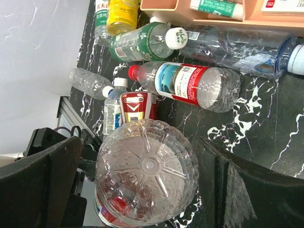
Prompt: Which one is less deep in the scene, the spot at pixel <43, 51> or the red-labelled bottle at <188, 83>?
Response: red-labelled bottle at <188, 83>

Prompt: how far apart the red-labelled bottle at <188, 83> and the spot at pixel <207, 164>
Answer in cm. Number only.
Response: 20.5

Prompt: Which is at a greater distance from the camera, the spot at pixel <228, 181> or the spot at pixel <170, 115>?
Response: spot at pixel <170, 115>

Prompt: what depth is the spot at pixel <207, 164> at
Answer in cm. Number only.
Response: 11.6

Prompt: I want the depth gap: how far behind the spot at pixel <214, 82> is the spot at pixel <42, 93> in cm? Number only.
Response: 47.0

